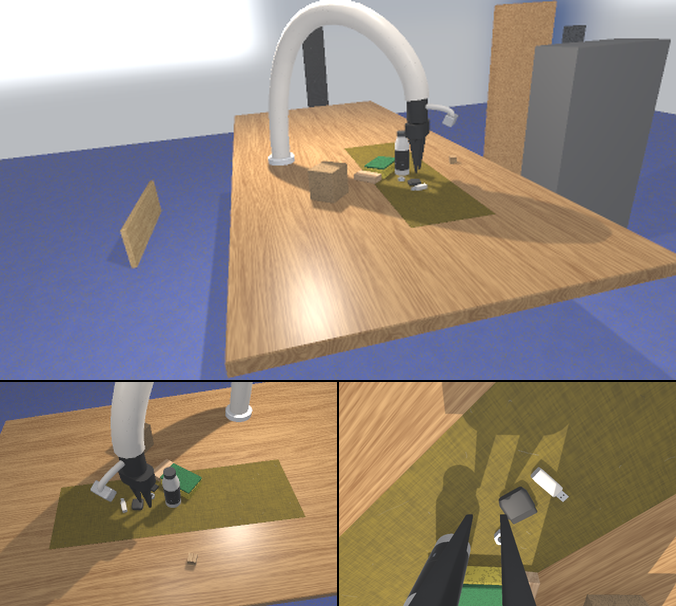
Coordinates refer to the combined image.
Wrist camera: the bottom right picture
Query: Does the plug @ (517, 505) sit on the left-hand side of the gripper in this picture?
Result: No.
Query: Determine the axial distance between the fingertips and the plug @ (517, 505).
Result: Roughly 1.5 cm.
